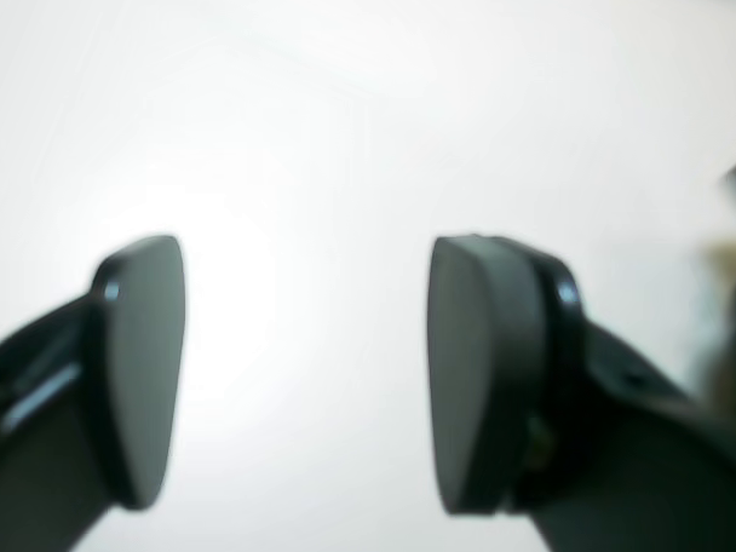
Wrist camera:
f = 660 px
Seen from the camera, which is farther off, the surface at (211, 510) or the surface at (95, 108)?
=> The surface at (95, 108)
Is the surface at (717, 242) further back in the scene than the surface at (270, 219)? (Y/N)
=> Y
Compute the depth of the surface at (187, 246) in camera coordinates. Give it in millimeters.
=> 269 mm
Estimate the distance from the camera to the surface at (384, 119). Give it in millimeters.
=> 344 mm
